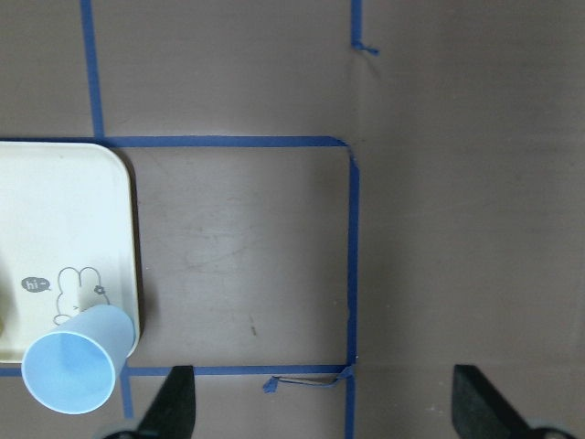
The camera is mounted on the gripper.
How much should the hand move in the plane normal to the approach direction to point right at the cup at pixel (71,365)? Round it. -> 23 cm left, then 11 cm down.
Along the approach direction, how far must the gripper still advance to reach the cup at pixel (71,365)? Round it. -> 23 cm.
